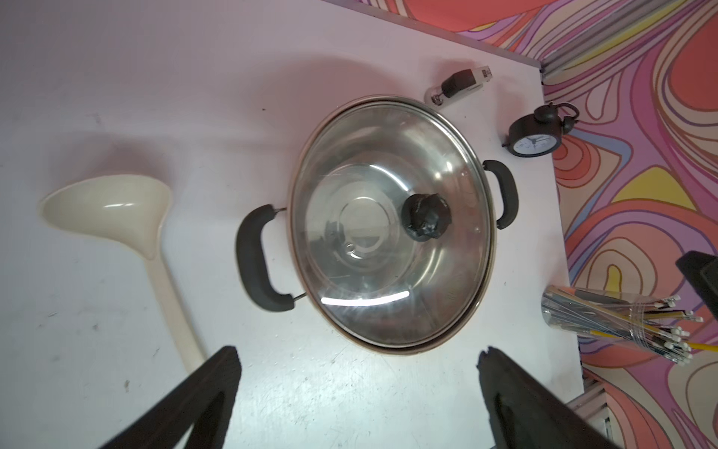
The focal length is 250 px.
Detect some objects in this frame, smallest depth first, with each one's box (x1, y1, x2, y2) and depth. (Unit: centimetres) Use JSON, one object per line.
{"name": "cream plastic ladle", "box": [39, 174, 206, 372], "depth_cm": 27.0}
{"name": "glass pot lid", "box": [289, 97, 494, 349], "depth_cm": 39.6}
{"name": "black alarm clock", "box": [504, 103, 579, 157], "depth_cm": 46.3}

